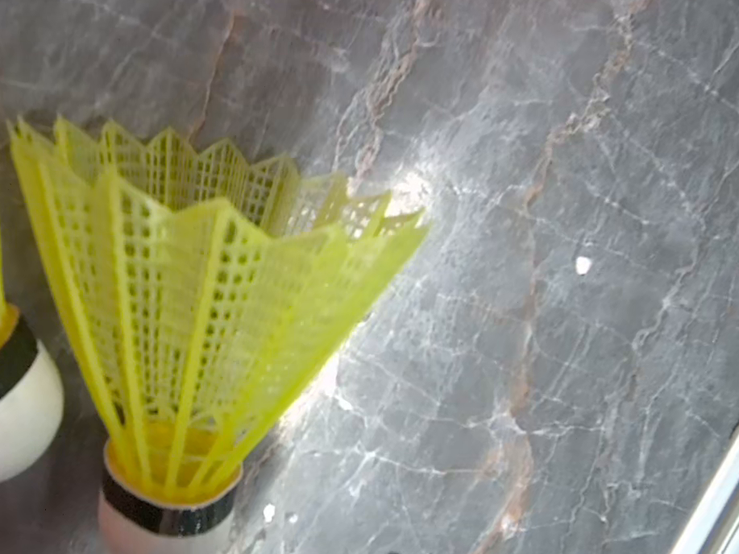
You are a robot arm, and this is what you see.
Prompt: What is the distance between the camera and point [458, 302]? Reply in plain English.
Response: Its depth is about 0.145 metres.

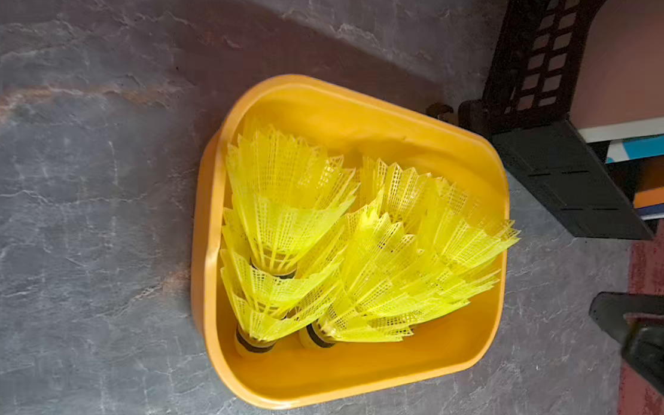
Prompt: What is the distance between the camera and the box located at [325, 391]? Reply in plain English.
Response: Its depth is about 0.220 metres.

